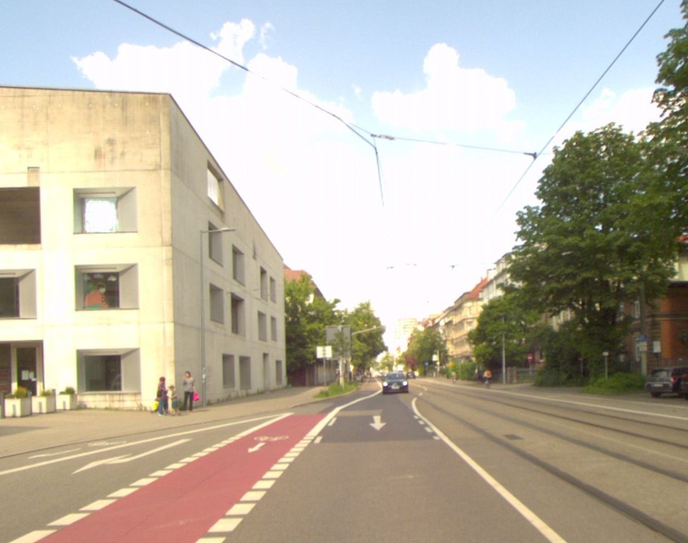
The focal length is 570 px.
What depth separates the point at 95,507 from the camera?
285 inches

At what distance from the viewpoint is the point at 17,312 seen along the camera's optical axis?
2970 centimetres

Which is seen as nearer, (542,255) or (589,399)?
(589,399)

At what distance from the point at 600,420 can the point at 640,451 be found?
246 inches

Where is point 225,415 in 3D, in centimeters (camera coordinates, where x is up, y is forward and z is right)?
(-611, 2373, -495)

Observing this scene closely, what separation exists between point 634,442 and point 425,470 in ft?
17.7

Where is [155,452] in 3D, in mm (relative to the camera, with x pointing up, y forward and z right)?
(-4049, 12478, -4186)

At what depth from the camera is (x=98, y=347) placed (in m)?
24.8

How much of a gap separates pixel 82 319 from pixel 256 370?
54.1ft

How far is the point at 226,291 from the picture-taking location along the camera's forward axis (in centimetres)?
3342

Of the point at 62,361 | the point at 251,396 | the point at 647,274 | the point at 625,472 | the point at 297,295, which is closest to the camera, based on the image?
the point at 625,472

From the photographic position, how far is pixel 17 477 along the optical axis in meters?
9.97

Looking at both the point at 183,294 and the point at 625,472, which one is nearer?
the point at 625,472

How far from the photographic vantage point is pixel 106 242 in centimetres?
2551

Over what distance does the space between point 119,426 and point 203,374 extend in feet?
29.3

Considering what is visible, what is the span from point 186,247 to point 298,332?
3223 centimetres

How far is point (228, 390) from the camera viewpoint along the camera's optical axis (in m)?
32.3

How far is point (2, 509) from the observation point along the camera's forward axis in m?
7.48

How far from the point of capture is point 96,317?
25.0 meters

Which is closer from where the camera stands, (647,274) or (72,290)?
(72,290)

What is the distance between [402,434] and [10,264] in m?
19.9

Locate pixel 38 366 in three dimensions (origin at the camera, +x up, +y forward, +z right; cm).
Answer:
(-515, 3056, -1592)

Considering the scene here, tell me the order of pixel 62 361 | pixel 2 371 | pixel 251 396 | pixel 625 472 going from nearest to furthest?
pixel 625 472
pixel 62 361
pixel 2 371
pixel 251 396
